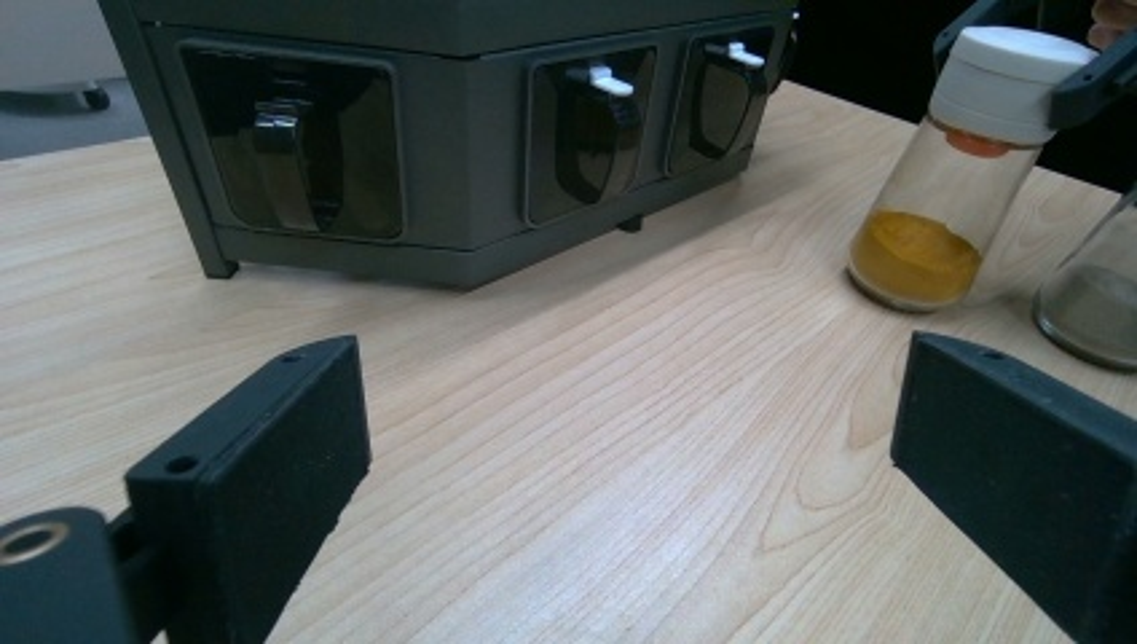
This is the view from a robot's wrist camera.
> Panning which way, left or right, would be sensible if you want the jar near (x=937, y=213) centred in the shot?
right
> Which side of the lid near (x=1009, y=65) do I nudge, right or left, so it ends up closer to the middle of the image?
right
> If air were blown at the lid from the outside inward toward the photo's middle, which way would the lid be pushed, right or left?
left
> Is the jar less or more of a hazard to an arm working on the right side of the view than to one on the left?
more
